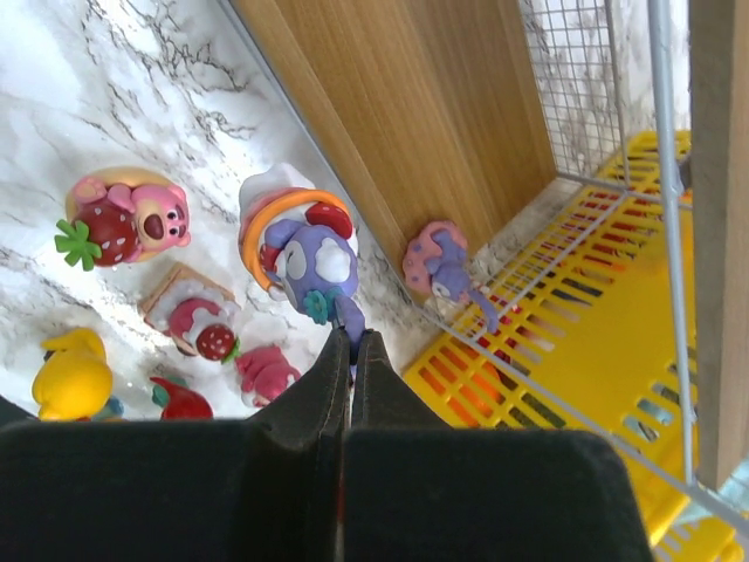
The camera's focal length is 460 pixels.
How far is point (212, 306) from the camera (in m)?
0.28
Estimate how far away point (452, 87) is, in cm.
34.0
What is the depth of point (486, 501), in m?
0.03
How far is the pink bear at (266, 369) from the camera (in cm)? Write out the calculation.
True size ≈ 3.9 cm
Edge pixels: (241, 390), (283, 356)
Apparent size = √((283 - 241)² + (390 - 356)²) = 54 px
Depth = focal length × true size / apparent size = 460 × 3.9 / 54 = 33.2 cm
